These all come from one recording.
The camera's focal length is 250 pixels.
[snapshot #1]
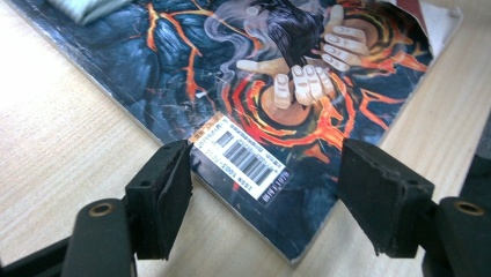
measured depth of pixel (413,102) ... 5.5 inches.
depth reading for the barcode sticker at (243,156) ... 4.5 inches.
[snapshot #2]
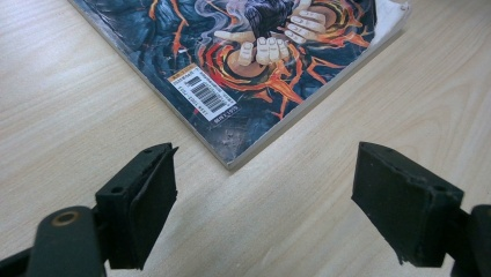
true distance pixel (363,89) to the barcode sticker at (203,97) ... 4.1 inches.
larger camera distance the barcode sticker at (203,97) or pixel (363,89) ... Pixel (363,89).
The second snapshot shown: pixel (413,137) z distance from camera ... 5.9 inches.
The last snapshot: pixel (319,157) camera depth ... 5.4 inches.
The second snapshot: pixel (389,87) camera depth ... 6.6 inches.
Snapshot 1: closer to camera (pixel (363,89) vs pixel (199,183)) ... Pixel (199,183).
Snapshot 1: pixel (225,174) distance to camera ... 4.3 inches.
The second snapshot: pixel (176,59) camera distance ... 6.1 inches.
